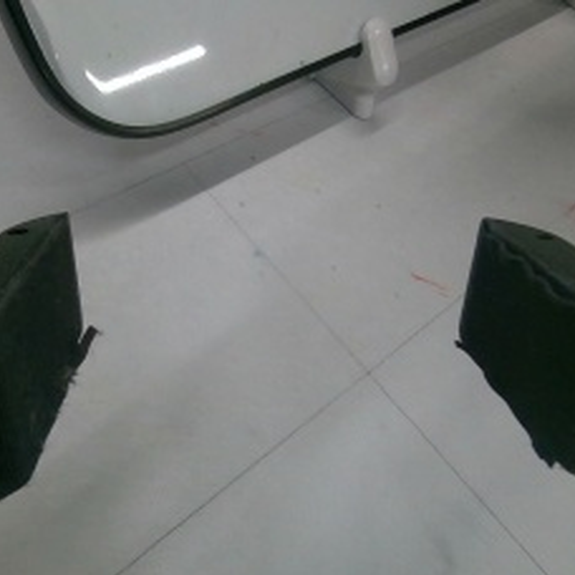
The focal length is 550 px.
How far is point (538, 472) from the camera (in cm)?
15.5
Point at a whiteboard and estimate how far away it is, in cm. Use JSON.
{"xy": [147, 64], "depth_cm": 15.1}
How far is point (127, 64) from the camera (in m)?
0.15
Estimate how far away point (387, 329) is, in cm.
17.1
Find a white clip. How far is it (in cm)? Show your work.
Position in the image: (364, 74)
Opposite edges: (338, 101), (392, 44)
Size in pixels = sqrt((392 - 338)^2 + (101 - 44)^2) = 79 px
Real size: about 2.9 cm
Depth = focal length * real size / size in pixels = 550 * 2.9 / 79 = 20.2 cm
